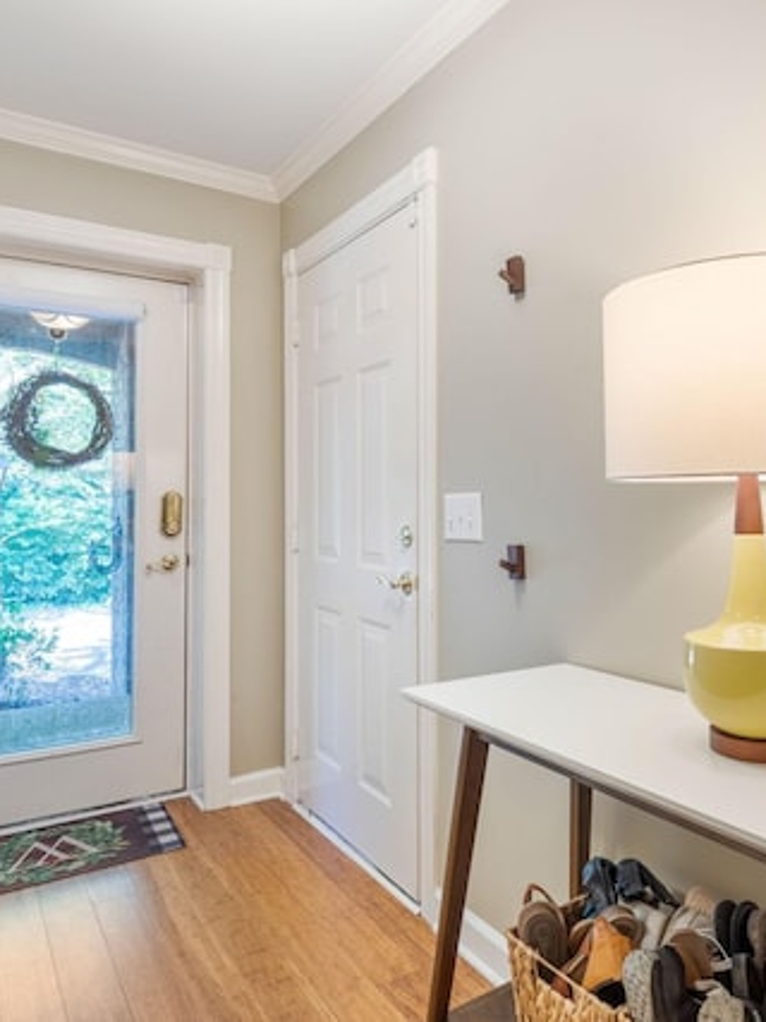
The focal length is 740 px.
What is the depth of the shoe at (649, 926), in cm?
115.3
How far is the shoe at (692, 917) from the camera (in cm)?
114.3
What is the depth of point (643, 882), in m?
1.250
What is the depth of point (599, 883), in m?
1.267
